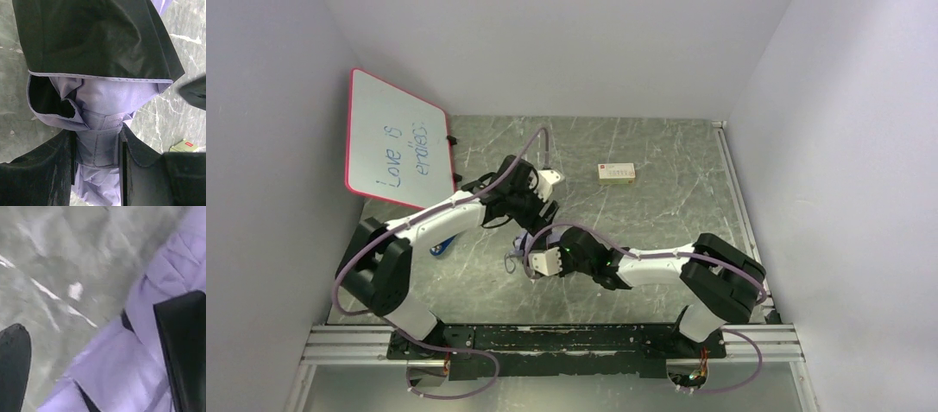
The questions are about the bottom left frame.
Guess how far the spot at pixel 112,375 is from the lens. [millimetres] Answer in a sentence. The spot at pixel 112,375 has a depth from the camera of 188 millimetres.
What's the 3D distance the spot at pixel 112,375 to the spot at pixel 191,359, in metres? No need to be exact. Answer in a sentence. As the crow flies, the spot at pixel 112,375 to the spot at pixel 191,359 is 0.04 metres.
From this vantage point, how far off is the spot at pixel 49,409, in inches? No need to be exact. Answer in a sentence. The camera is separated from the spot at pixel 49,409 by 8 inches.
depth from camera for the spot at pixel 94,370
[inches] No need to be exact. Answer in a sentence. Along the camera's viewing axis, the spot at pixel 94,370 is 8 inches out.
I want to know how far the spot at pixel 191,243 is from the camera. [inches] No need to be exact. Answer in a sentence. Seen from the camera, the spot at pixel 191,243 lies at a depth of 7 inches.
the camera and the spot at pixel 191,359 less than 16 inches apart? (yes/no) yes
